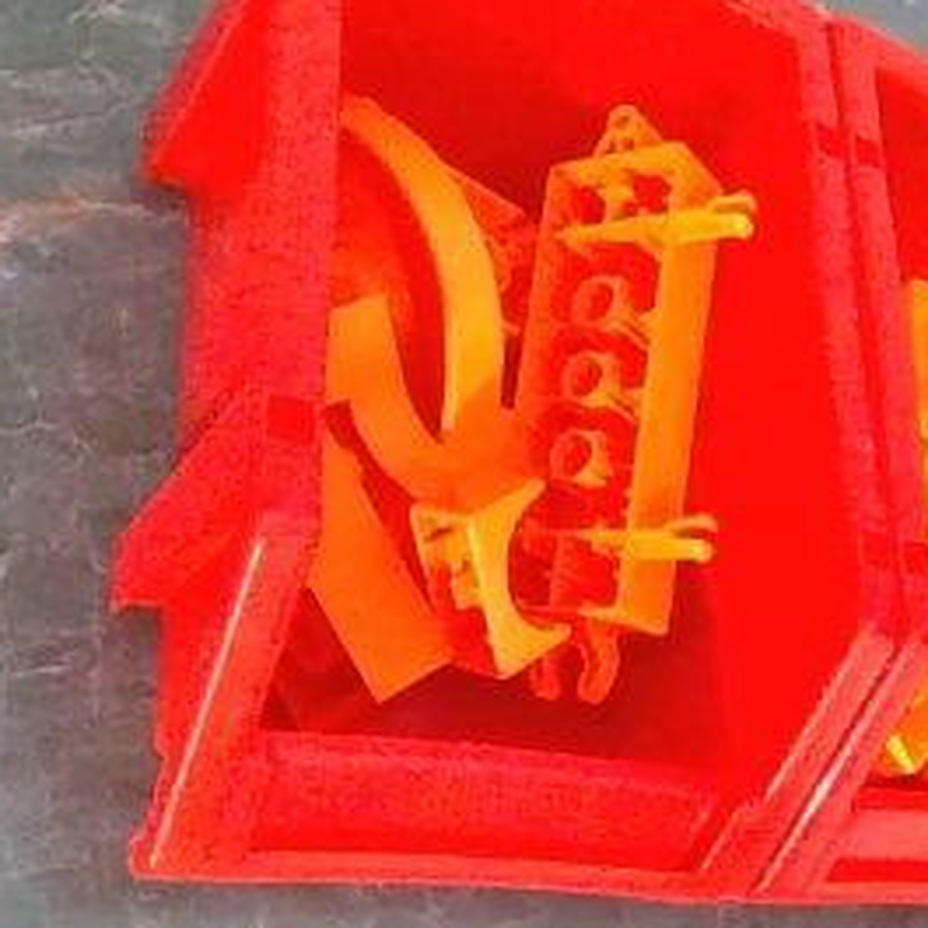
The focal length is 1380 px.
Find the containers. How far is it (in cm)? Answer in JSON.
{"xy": [506, 821], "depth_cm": 23.9}
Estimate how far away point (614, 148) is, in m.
0.278
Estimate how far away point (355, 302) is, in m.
0.247
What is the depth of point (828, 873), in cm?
28.0
